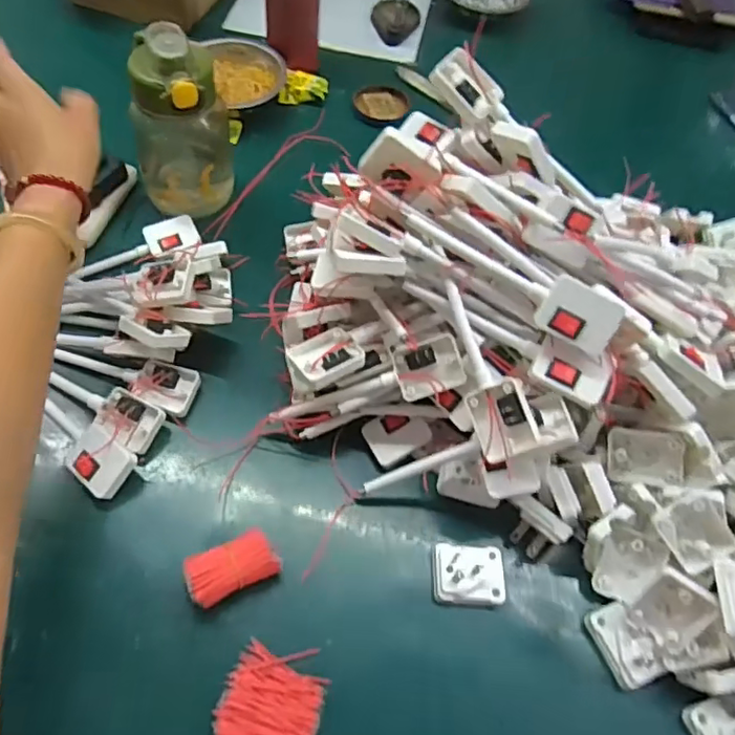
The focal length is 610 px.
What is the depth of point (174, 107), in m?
0.523
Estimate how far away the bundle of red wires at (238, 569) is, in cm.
41.5
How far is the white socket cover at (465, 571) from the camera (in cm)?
43.0
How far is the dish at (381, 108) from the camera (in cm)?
72.8
